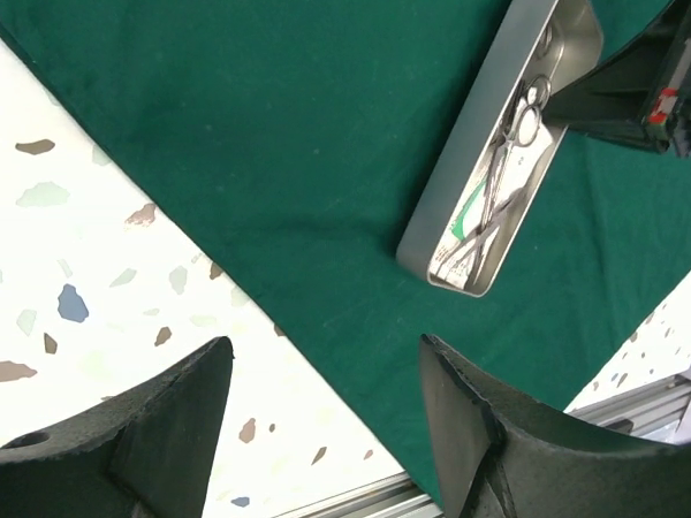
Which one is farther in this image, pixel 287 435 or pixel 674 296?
pixel 674 296

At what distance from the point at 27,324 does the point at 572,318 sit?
1.529 ft

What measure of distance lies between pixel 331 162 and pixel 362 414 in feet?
0.66

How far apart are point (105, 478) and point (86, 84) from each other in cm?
18.6

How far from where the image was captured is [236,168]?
241 millimetres

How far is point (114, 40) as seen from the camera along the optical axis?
0.20m

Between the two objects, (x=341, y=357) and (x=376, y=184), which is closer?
(x=376, y=184)

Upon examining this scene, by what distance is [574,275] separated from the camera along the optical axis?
0.44 metres

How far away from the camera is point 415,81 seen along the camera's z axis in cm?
27.8

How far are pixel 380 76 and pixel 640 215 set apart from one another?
35.9 cm

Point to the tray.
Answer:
(470,149)

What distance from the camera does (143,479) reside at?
0.265 ft

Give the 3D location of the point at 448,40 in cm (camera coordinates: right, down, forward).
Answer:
(6.5, -13.6, 28.0)

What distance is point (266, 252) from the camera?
267 mm

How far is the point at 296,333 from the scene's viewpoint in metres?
0.30

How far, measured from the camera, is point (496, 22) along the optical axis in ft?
0.96

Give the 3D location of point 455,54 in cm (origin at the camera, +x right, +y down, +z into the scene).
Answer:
(7.0, -13.1, 28.6)

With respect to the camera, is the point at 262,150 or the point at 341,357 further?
the point at 341,357
